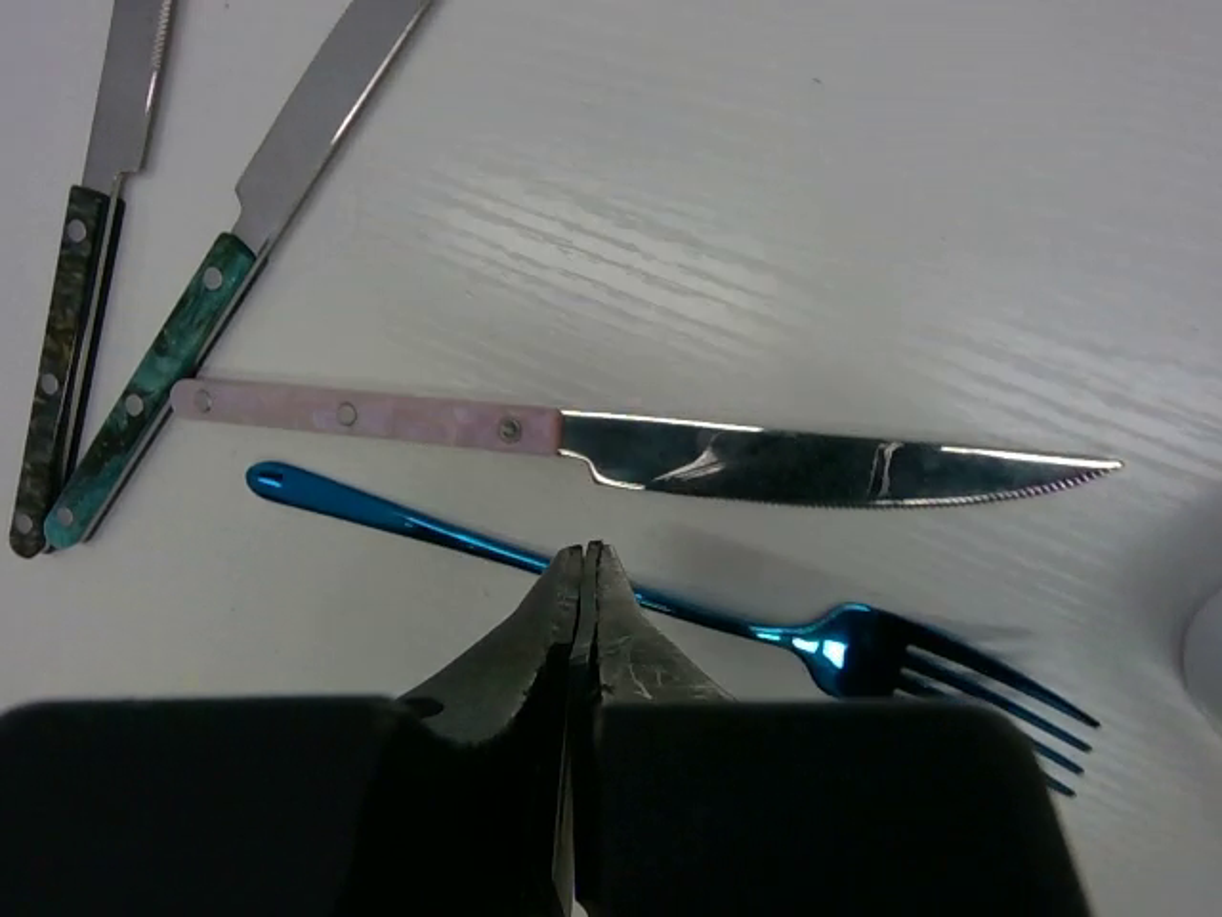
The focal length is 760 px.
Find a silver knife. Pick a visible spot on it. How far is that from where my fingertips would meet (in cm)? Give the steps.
Where the fingertips would meet: pixel (588, 561), depth ≈ 14.9 cm
Silver knife: pixel (638, 453), depth ≈ 17.8 cm
Ahead = object depth - fingertip depth = 17.8 - 14.9 = 2.9 cm
Right of the fingertips ≈ 1.1 cm
Down from the fingertips ≈ -2.2 cm
Distance = √(ahead² + right² + down²) = √(2.9² + 1.1² + (-2.2)²) = 3.8 cm
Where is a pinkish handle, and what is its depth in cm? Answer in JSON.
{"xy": [478, 425], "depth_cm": 18.7}
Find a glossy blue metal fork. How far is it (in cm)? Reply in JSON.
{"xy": [860, 650], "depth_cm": 17.1}
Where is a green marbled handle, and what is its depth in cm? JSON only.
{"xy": [218, 285], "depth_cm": 19.8}
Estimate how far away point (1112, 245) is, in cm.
14.6
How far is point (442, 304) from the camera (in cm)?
18.7
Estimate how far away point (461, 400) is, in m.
0.188
